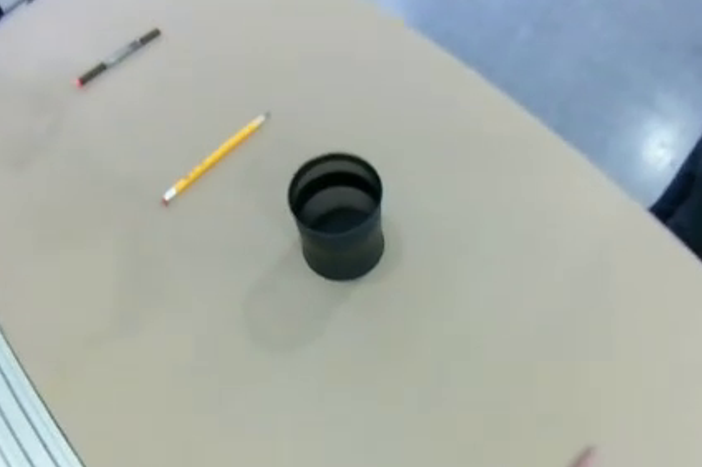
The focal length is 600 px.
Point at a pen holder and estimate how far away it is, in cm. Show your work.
Pixel: (336, 191)
Endpoints: (334, 154), (337, 280)
Apparent size = √((337 − 334)² + (280 − 154)²) = 126 px
Real size ≈ 12.1 cm
Distance = focal length × real size ÷ apparent size = 600 × 12.1 ÷ 126 = 57.6 cm
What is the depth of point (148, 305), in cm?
60.0
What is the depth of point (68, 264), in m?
0.628
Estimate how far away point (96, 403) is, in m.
0.572
